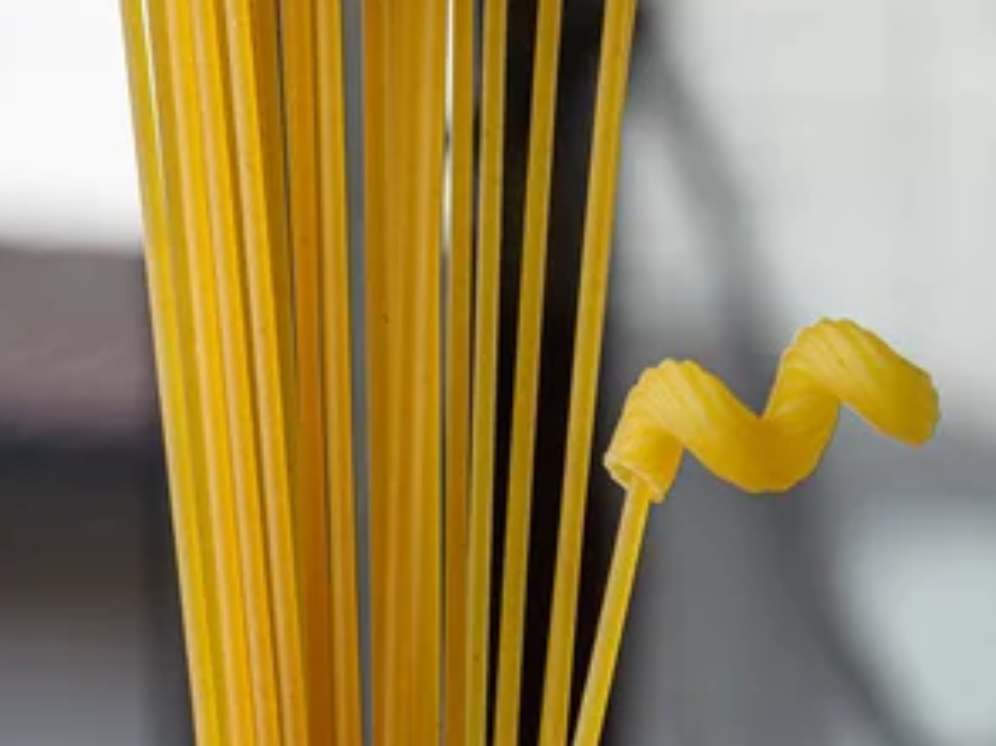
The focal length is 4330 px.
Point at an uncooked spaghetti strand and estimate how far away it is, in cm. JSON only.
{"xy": [248, 464], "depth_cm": 63.5}
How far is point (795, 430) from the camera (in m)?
0.58
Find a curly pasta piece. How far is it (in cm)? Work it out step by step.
Location: (778, 430)
Edge pixels: (616, 450), (930, 379)
Apparent size = √((930 − 616)² + (450 − 379)²) = 322 px
Actual size ≈ 4.3 cm
Distance from the camera = focal length × actual size ÷ apparent size = 4330 × 4.3 ÷ 322 = 57.8 cm
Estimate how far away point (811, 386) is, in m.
0.59
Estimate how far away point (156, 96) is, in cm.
64.4
